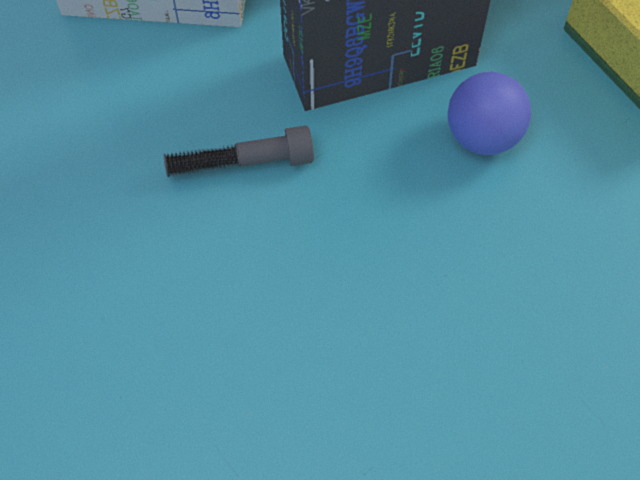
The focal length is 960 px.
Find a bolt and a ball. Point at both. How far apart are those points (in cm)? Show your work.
Bolt: at (248, 153), depth ≈ 46.2 cm
Ball: at (489, 113), depth ≈ 44.5 cm
Gap across the image ≈ 11.4 cm
Depth gap = 46.2 - 44.5 = 1.7 cm
Straight-line distance = √(gap across the image² + depth gap²) = √(11.4² + 1.7²) = 11.5 cm
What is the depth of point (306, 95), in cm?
47.8
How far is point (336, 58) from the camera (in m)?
0.460
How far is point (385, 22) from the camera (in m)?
0.448
